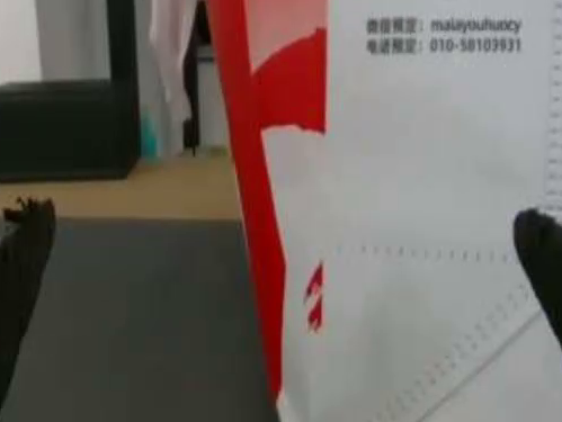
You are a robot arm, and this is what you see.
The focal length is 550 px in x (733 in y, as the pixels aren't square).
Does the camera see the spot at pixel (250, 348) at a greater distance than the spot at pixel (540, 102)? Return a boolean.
True
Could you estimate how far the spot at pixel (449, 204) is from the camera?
Roughly 8.8 in.
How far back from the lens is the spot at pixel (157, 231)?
Roughly 22.3 in.
